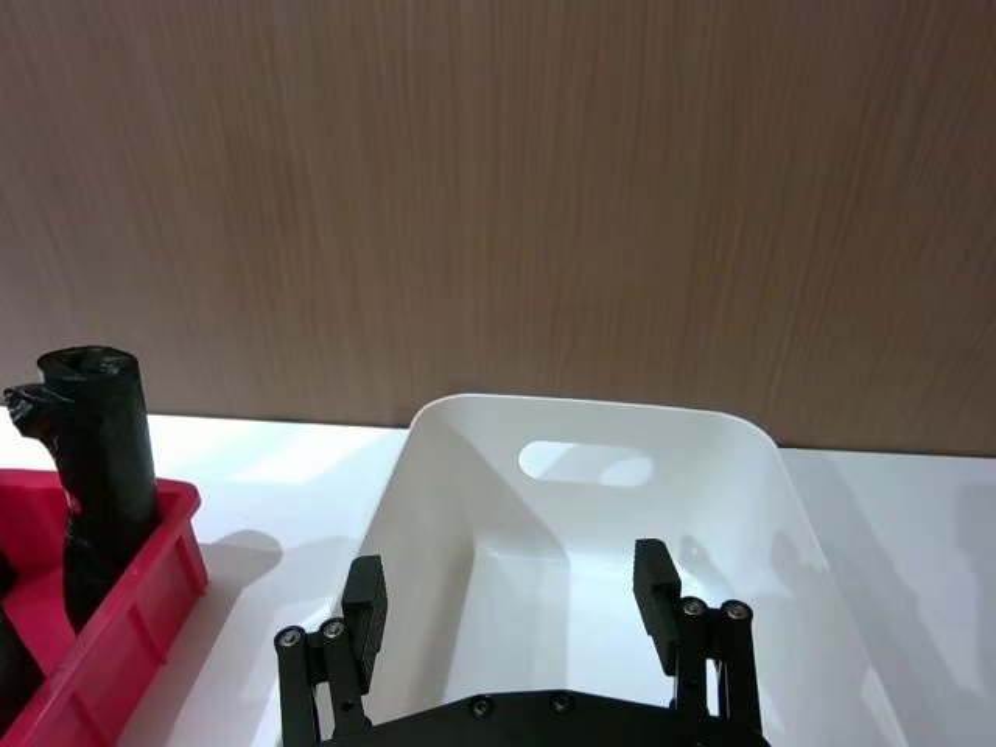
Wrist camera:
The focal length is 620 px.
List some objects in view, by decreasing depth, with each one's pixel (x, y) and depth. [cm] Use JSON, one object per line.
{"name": "white plastic bin", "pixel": [505, 529], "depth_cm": 39.8}
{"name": "black plastic roll", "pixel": [89, 406], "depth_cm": 28.6}
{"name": "red plastic bin", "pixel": [95, 680], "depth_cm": 28.0}

